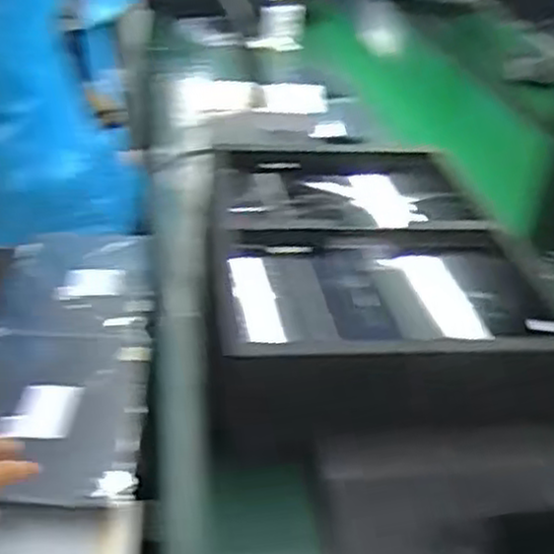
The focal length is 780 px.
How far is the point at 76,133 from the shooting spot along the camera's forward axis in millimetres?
1258

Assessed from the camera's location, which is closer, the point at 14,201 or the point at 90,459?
the point at 90,459

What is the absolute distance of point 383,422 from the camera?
0.610 m

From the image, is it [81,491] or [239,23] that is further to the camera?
[239,23]

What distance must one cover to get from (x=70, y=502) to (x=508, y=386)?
0.376 metres

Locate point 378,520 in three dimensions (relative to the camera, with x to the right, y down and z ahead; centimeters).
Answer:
(7.0, 16.8, 53.2)

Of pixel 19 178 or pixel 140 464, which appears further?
pixel 19 178

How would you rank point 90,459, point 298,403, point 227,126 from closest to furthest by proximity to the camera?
point 298,403 < point 90,459 < point 227,126

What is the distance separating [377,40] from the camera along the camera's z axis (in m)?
2.117

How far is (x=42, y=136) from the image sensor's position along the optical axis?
1.267 m

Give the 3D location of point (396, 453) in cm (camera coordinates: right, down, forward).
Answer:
(9.1, 13.4, 58.6)

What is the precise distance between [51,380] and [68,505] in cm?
16.7

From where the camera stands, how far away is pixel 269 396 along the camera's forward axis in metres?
0.631

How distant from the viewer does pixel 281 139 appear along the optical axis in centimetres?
103.2

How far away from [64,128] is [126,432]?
66.7cm

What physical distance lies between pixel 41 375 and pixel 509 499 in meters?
0.481

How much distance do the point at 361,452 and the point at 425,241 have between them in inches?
9.71

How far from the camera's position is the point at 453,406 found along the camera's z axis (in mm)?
618

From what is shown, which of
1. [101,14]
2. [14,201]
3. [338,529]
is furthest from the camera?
[14,201]

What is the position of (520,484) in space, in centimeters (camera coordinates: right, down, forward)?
(17.4, 14.8, 55.0)

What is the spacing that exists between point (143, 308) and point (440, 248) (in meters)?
0.364

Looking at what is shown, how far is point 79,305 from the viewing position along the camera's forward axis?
919mm

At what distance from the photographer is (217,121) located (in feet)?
3.296
